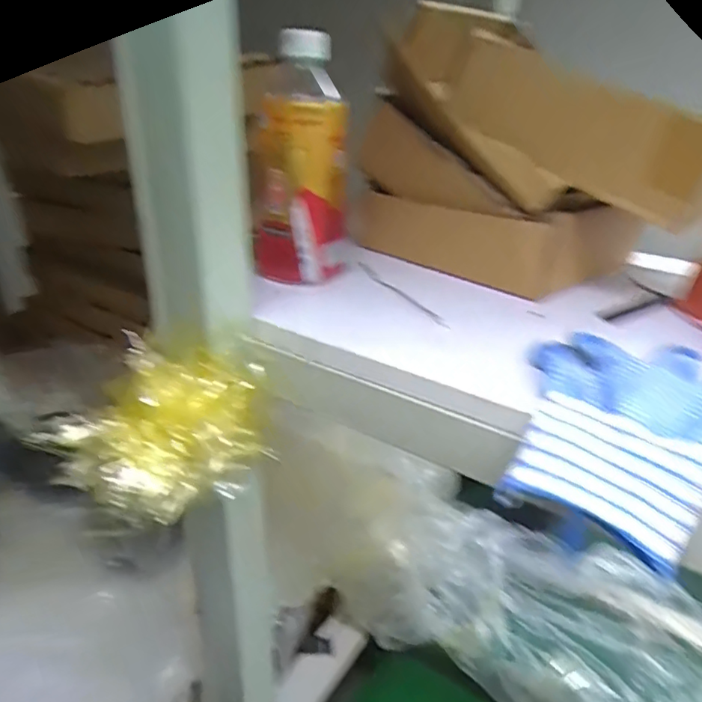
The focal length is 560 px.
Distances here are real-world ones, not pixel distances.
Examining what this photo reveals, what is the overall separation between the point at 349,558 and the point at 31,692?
1.292 ft

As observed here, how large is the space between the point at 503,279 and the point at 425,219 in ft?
0.298

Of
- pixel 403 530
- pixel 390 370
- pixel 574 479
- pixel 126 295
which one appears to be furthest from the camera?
pixel 126 295

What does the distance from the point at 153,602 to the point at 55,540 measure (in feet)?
0.597

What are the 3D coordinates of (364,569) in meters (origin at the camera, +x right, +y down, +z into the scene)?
(0.019, 0.304, 0.784)

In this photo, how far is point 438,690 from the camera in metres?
0.716

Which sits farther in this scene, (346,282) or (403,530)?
(403,530)

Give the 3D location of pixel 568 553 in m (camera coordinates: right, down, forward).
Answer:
(0.315, 0.293, 0.817)

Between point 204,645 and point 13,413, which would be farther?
point 13,413

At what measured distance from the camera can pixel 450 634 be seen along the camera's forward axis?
2.443ft

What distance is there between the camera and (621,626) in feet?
2.497

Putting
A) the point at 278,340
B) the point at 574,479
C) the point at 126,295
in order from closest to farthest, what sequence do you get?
the point at 574,479, the point at 278,340, the point at 126,295

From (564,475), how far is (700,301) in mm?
265

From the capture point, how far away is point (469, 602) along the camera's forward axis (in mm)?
768

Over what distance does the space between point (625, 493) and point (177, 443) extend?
232mm

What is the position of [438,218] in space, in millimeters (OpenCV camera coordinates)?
(79, -119, 506)

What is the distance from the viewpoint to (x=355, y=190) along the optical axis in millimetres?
550

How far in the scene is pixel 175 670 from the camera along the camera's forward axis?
631 mm

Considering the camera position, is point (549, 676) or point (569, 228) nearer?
point (569, 228)

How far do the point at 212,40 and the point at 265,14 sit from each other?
66 mm

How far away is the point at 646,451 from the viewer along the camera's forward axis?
10.63 inches

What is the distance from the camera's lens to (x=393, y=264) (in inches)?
19.33

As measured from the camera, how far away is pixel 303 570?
28.80 inches
